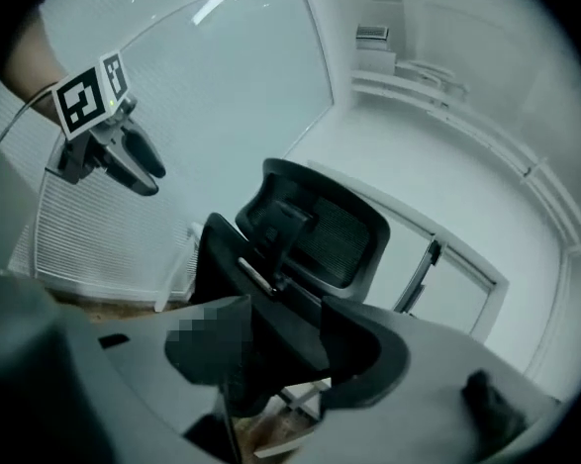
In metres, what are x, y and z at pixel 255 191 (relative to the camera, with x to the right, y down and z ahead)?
(-0.290, -0.340, 1.203)

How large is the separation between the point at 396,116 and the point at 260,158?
1.747m

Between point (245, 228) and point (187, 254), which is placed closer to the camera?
point (245, 228)

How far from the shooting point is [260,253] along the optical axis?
9.74 inches

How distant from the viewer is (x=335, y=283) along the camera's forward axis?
254mm

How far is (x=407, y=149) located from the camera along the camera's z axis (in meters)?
1.166

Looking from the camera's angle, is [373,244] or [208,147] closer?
[373,244]

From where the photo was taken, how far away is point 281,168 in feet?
0.842

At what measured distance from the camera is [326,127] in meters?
1.356

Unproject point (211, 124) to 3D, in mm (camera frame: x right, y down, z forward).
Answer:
(-432, -592, 643)

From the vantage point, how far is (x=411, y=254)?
1.082m

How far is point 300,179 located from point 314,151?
145.7 centimetres

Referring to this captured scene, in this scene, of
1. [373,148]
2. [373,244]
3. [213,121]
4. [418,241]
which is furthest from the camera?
[373,148]

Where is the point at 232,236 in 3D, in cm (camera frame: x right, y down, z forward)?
(-13.3, 1.2, 32.6)

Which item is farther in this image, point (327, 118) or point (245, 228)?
point (327, 118)

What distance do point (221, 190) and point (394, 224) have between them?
1447 mm

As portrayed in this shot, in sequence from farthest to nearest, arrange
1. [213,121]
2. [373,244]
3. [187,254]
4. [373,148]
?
[373,148], [187,254], [213,121], [373,244]

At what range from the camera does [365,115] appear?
1434mm

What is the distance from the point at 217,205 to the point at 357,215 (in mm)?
1007

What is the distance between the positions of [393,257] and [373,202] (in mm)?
537

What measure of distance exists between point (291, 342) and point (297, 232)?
227 millimetres

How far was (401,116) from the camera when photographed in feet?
4.203

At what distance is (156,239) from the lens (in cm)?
75.7
